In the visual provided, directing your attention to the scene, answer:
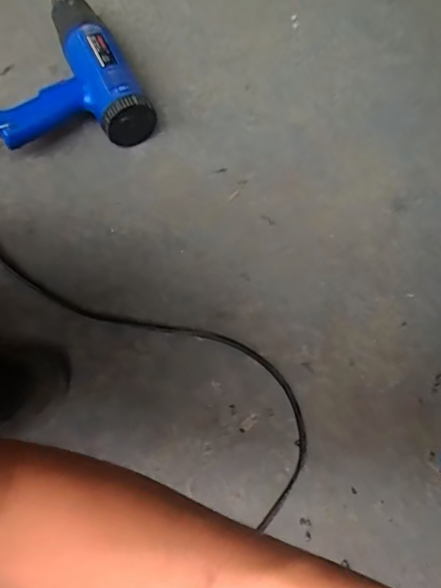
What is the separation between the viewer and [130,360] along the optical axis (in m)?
0.569

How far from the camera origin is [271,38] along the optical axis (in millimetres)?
736

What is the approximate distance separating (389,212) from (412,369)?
8.14 inches

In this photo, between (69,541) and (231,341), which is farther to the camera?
(231,341)

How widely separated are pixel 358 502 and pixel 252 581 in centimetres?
34.6

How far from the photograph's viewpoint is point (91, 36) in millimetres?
648

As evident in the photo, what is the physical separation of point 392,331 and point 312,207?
0.187m

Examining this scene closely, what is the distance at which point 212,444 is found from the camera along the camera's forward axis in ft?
1.772

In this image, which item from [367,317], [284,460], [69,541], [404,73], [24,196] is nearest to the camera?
[69,541]

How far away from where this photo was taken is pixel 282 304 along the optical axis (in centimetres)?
60.2

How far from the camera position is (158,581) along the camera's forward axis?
0.222 metres

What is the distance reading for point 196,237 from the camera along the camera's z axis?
630 mm

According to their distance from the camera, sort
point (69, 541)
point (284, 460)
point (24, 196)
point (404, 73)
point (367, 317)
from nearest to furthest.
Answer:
1. point (69, 541)
2. point (284, 460)
3. point (367, 317)
4. point (24, 196)
5. point (404, 73)

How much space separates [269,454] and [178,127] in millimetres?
447

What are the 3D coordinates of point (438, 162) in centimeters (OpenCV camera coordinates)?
(28.9, -17.4, 67.3)

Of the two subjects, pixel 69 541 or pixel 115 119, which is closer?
pixel 69 541

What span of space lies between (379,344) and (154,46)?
0.557 meters

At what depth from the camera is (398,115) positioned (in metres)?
0.697

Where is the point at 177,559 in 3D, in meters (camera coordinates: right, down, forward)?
(-0.020, 0.123, 0.223)

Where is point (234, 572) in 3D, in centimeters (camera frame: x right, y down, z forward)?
(0.6, 12.6, 21.8)

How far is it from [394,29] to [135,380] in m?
0.629

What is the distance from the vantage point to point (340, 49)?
73.3 centimetres

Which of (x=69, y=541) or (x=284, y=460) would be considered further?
(x=284, y=460)
